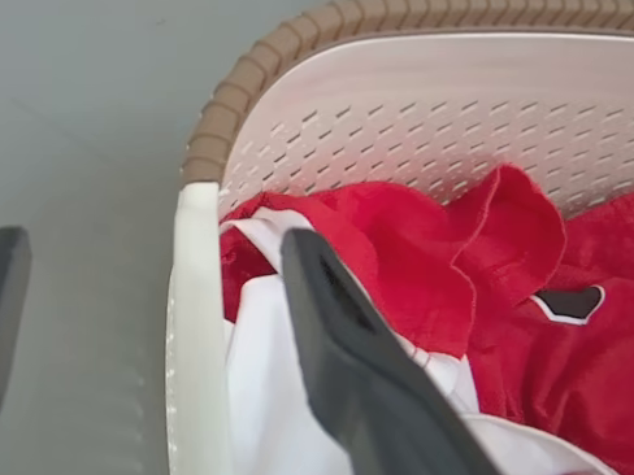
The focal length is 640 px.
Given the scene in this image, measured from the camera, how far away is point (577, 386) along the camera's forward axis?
0.852 feet

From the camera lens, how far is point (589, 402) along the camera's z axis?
0.259 meters

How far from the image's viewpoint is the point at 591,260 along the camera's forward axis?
0.957 ft

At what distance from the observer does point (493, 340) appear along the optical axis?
262mm
